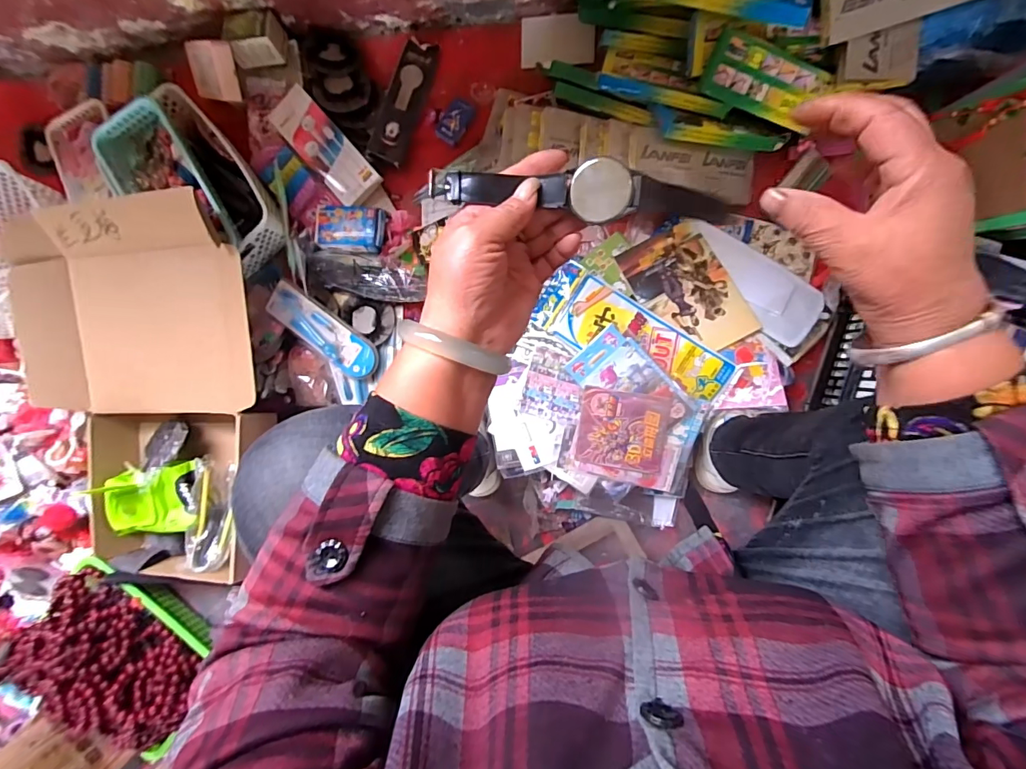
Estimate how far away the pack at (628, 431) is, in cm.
66.5
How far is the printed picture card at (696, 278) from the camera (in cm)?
69.7
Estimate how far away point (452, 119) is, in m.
0.75
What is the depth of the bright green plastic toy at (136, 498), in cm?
79.7
